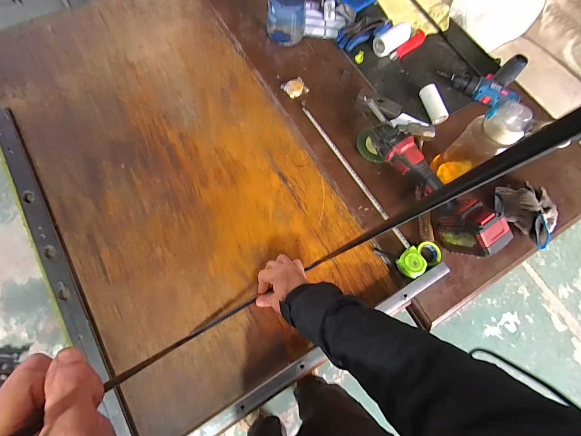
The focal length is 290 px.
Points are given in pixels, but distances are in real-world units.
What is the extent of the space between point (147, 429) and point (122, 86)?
0.813m

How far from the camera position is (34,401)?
21.2 cm

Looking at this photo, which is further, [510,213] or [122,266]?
[510,213]

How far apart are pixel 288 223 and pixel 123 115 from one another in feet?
1.703

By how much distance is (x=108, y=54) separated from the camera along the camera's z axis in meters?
0.808

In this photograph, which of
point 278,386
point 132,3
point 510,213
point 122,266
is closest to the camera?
point 278,386

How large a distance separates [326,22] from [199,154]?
1.956 feet

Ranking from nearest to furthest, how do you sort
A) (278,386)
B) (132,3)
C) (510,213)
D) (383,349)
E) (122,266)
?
1. (383,349)
2. (278,386)
3. (122,266)
4. (510,213)
5. (132,3)

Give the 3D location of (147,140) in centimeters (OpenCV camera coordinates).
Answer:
(-36.7, -19.8, 73.0)

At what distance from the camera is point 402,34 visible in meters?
0.862

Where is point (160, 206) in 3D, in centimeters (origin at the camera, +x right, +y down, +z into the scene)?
(-30.6, -2.6, 67.5)

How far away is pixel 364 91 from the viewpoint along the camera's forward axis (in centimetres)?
79.6

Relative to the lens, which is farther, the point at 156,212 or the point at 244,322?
the point at 156,212

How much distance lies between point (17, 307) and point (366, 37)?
1.749m

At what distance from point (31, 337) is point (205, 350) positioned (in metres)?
1.173

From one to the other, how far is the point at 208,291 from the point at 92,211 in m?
0.338

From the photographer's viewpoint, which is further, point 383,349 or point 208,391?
point 208,391

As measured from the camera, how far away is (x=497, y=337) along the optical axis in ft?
4.440

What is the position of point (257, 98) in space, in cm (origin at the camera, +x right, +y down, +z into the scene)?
(-9.3, -33.2, 79.2)

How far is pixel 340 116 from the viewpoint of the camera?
77.7 centimetres

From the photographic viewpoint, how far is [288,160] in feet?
2.399

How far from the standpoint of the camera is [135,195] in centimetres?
68.3

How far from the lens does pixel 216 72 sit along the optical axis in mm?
813
